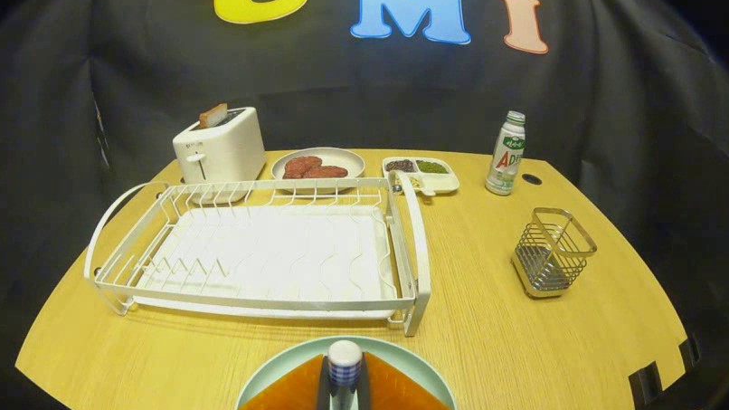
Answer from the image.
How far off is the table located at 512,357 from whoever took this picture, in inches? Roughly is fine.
10 inches.
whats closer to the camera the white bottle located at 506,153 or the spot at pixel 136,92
The white bottle located at 506,153.
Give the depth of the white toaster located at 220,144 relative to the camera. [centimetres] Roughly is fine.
45 centimetres.
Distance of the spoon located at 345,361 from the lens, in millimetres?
100 millimetres.
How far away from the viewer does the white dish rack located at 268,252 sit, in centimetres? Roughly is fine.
39 centimetres.
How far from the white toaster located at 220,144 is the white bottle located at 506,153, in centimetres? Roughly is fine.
53 centimetres.
